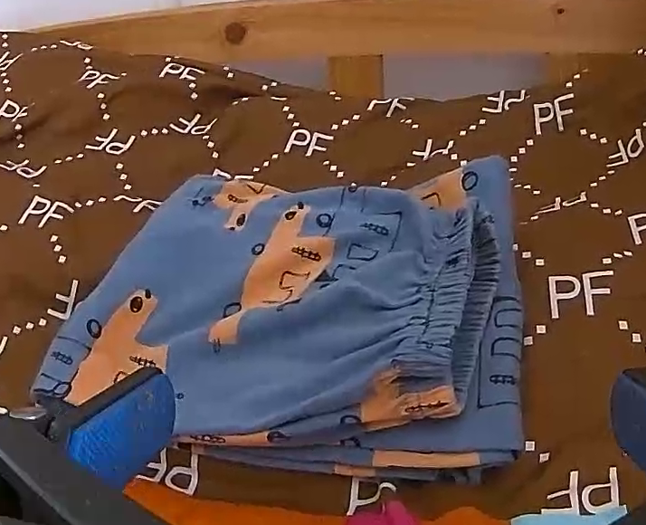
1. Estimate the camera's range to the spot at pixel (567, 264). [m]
~0.336 m
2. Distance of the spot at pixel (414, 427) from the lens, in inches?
~11.2 in
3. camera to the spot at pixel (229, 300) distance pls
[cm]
~34.9 cm
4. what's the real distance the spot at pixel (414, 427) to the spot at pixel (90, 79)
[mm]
~415 mm
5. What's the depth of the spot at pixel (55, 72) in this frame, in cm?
~54.4 cm
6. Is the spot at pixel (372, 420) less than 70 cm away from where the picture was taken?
yes
